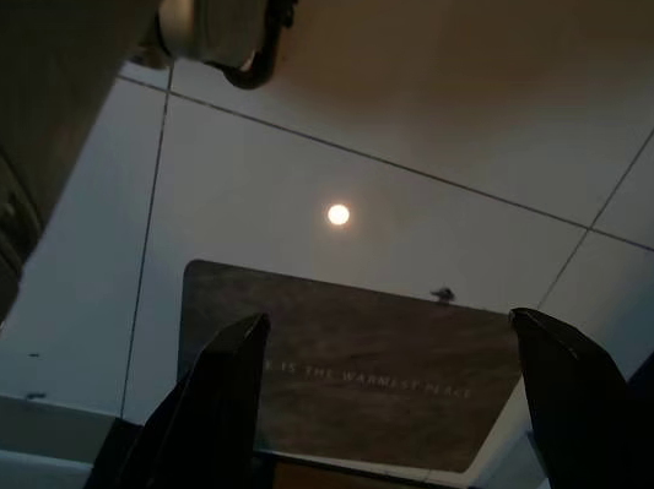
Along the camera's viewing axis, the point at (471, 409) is 82 centimeters out.
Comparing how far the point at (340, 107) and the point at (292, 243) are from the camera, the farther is the point at (292, 243).
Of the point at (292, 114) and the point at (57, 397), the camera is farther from the point at (57, 397).
